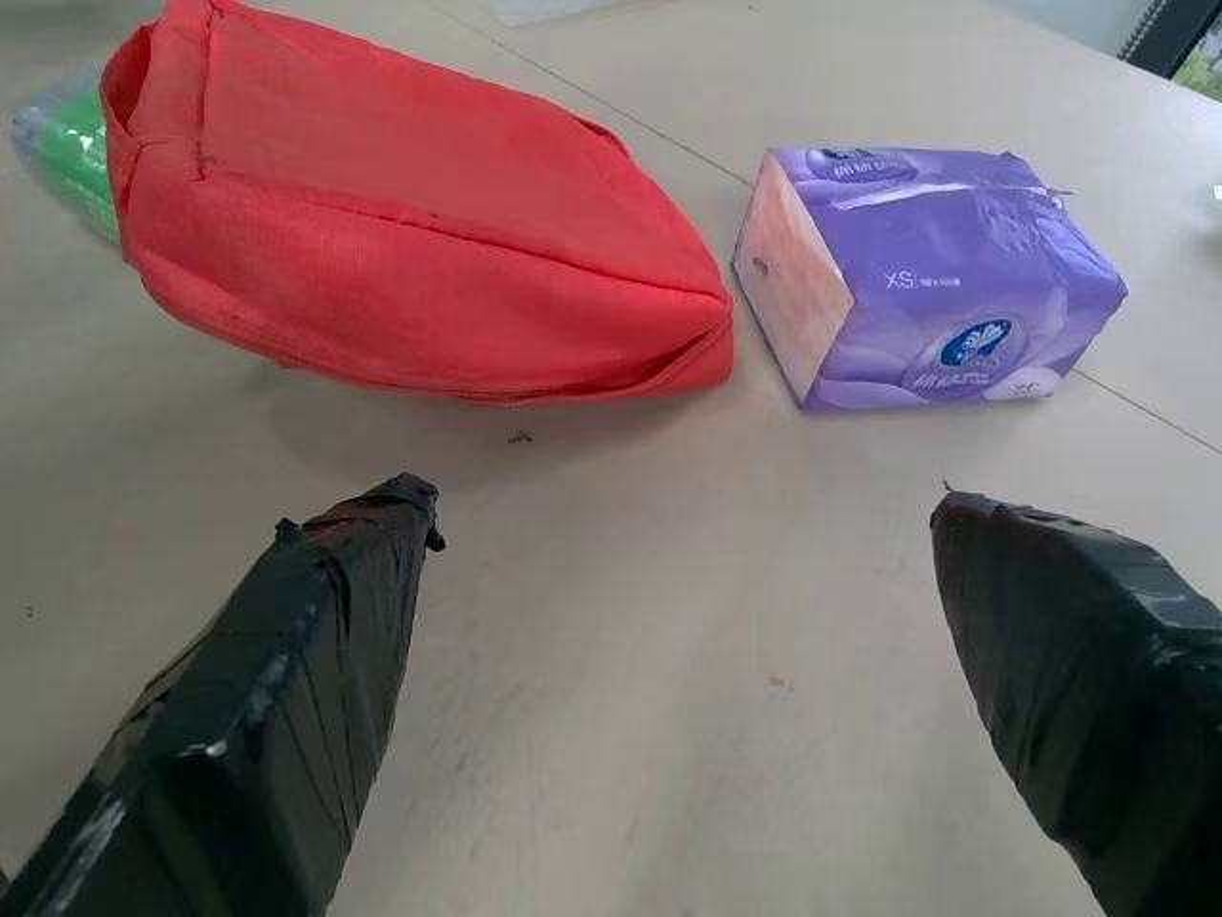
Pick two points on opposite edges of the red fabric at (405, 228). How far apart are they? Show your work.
True size ≈ 17.6 cm
Edges: (107, 131), (729, 335)
Size in the image = √((729 - 107)² + (335 - 131)²) = 655 px
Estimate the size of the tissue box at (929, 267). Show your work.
True size ≈ 9.2 cm
Edges: (929, 151), (929, 402)
Size in the image = 402 - 151 = 251 px
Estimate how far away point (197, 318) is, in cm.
16.9
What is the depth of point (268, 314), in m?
0.17
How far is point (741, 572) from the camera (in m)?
0.22
